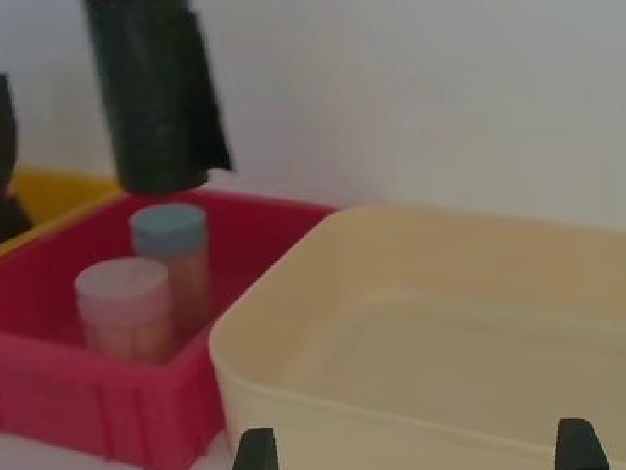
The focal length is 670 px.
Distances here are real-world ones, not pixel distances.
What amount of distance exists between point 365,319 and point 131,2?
0.925 ft

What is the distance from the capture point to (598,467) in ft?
0.47

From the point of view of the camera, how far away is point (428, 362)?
17.51 inches

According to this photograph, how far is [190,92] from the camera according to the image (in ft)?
1.04

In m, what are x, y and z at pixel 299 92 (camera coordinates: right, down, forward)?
(-0.009, -0.105, 0.512)

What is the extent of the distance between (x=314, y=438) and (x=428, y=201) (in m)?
0.26

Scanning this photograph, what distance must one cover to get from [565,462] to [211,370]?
0.753 ft

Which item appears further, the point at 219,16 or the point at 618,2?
the point at 219,16

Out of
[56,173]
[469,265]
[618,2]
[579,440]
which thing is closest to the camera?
[579,440]

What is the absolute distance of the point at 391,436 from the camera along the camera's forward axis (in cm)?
27.5

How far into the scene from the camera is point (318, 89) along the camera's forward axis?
0.51 m

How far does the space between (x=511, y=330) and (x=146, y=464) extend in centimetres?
27.0

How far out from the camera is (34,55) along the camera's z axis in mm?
586

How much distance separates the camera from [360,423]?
277 mm

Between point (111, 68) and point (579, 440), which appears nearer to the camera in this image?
point (579, 440)

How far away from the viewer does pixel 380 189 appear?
1.689ft

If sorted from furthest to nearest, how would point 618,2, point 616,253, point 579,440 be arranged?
point 616,253, point 618,2, point 579,440

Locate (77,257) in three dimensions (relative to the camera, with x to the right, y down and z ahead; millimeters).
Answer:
(-168, 17, 500)

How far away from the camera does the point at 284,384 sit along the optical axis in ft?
1.38

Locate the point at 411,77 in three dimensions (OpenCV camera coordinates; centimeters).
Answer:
(7.0, -11.0, 47.7)

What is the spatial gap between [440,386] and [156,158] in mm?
227

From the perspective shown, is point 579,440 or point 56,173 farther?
point 56,173

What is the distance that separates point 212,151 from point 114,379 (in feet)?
0.39
